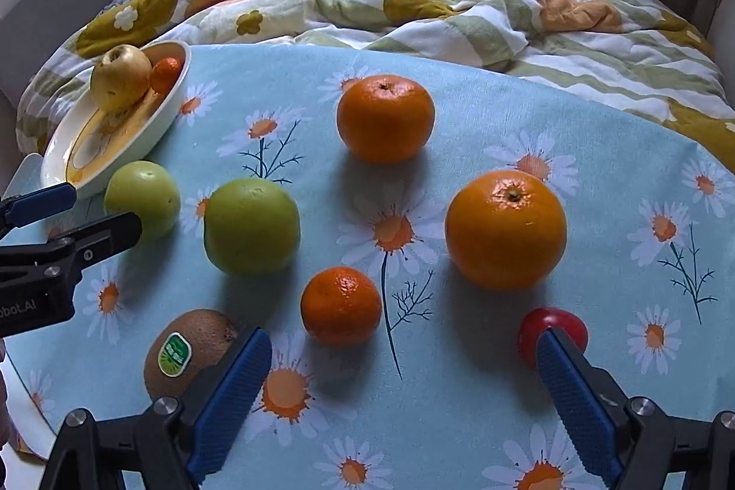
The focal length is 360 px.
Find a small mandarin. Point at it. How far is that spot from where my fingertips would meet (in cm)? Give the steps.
Where the fingertips would meet: at (403, 333), depth ≈ 12.9 cm
Small mandarin: at (341, 306), depth ≈ 14.7 cm
Forward = object depth - fingertip depth = 14.7 - 12.9 = 1.8 cm
Right of the fingertips ≈ -2.6 cm
Down from the fingertips ≈ -0.7 cm
Straight-line distance = √(forward² + right² + down²) = √(1.8² + (-2.6)² + (-0.7)²) = 3.2 cm
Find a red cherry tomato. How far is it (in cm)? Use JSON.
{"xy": [550, 318], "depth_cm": 14.6}
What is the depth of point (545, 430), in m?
0.143
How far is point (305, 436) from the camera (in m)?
0.148
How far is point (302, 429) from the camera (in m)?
0.150
